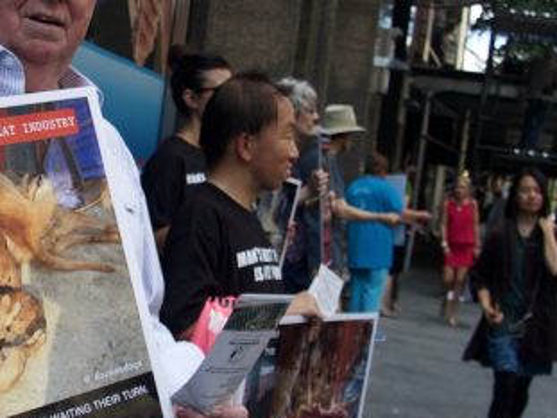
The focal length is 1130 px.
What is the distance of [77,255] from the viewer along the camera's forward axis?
69.0 inches

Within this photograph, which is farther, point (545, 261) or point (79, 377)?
point (545, 261)

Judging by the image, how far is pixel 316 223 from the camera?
20.3 feet

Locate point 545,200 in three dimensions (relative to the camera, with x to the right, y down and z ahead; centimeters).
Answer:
(160, -5, 683)

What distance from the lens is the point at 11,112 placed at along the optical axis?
5.52 feet

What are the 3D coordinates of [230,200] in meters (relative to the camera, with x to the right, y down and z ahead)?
(-0.14, -0.03, 3.26)

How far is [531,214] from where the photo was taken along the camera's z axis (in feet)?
22.4

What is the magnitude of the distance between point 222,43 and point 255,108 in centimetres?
461

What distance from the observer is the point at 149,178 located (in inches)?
173

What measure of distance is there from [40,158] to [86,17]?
0.43 metres

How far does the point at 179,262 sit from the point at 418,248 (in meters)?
26.4

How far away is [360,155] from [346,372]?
36.4 ft

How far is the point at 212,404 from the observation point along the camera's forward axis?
2014 mm

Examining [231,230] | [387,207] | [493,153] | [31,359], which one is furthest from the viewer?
[493,153]

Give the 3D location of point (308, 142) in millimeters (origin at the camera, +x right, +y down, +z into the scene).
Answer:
(177, -386, 6625)

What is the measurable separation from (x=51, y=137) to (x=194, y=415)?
0.58 metres

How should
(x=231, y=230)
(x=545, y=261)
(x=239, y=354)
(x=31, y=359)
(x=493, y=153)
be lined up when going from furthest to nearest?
(x=493, y=153) → (x=545, y=261) → (x=231, y=230) → (x=239, y=354) → (x=31, y=359)

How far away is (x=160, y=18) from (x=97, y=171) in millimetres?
4672

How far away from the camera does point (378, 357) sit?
10.9m

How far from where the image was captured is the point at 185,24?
740 centimetres

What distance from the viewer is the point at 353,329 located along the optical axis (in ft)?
10.9

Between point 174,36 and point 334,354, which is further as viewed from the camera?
point 174,36
